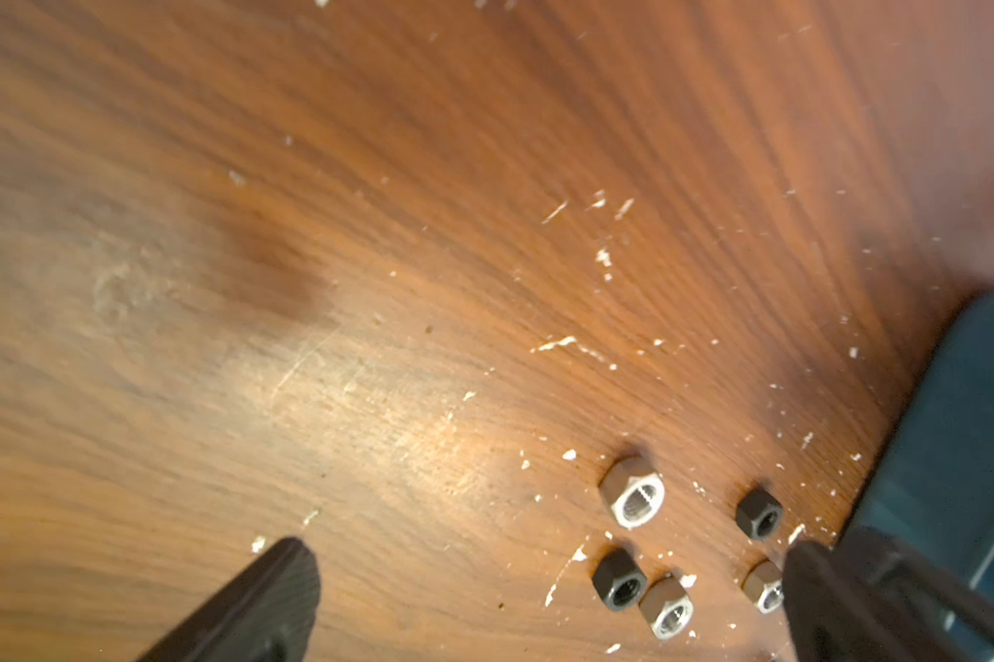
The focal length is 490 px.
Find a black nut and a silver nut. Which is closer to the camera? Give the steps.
Black nut: at (621, 581), depth ≈ 21.3 cm
Silver nut: at (766, 577), depth ≈ 28.1 cm
Compare the depths: 21.3 < 28.1
Closer: black nut
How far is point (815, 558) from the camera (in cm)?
8.5
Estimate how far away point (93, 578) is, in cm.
12.6
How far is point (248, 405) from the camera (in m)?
0.129
